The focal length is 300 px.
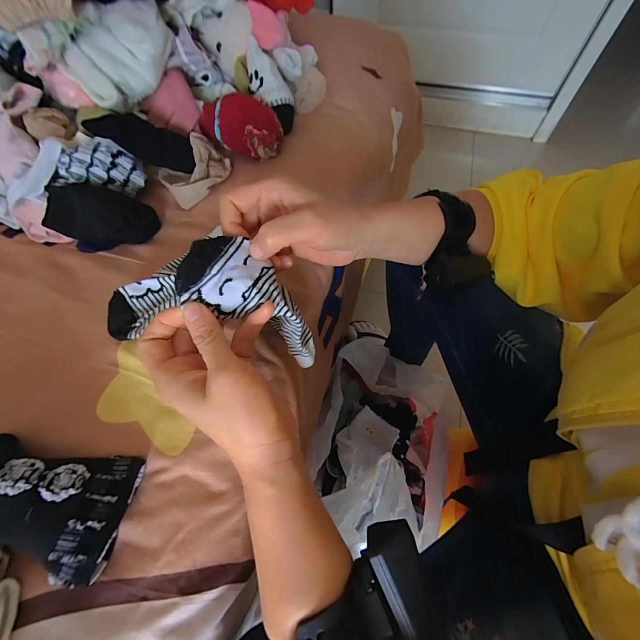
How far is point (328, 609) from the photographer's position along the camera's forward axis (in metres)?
0.164

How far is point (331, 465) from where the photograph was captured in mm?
548

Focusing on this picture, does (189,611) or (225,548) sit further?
(225,548)

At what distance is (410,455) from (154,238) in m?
0.568

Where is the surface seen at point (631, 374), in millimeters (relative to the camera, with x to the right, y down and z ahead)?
(185, 32, 178)

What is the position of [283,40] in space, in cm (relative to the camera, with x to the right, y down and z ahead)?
(-5.1, -39.1, 41.8)

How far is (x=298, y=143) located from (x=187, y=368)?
0.367 meters

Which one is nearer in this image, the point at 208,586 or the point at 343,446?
the point at 208,586

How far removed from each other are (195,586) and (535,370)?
1.413 feet

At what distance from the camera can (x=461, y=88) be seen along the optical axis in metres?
1.182

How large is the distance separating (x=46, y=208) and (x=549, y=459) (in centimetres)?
60.6

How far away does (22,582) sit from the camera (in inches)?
7.85

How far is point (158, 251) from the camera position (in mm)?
342

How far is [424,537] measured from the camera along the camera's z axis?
0.419 meters

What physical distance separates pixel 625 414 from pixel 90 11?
614 millimetres

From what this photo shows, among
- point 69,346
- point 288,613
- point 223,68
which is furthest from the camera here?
point 223,68

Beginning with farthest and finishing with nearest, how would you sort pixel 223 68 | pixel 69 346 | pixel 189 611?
pixel 223 68
pixel 69 346
pixel 189 611

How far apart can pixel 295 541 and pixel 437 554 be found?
0.806 feet

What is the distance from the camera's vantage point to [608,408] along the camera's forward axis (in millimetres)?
194

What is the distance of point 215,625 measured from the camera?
0.707 feet

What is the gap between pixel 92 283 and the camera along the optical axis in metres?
0.316

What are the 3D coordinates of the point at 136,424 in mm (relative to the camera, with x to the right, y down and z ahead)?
(-153, 88, 249)

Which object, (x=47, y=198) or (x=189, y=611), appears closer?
(x=189, y=611)
